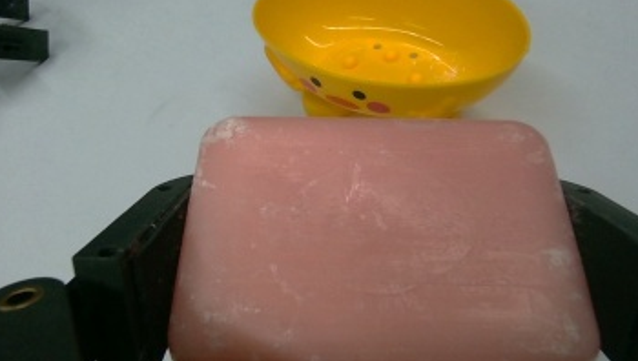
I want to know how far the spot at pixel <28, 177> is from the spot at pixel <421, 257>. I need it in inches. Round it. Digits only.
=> 11
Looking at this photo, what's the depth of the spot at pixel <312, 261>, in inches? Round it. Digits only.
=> 3
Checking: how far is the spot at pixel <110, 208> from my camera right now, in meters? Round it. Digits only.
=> 0.22
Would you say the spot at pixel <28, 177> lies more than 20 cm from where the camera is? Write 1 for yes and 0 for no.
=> 1
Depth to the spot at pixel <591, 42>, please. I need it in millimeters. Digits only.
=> 207
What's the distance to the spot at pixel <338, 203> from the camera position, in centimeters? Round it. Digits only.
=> 8
